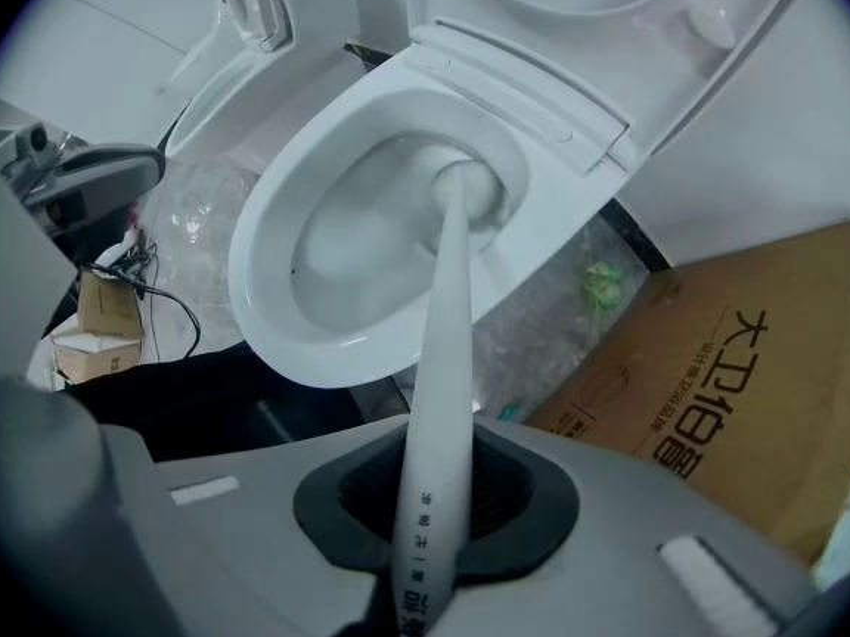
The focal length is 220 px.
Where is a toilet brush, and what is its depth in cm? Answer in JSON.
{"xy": [452, 288], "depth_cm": 11.8}
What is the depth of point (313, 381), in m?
0.210
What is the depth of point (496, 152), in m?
0.262
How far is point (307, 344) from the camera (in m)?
0.214
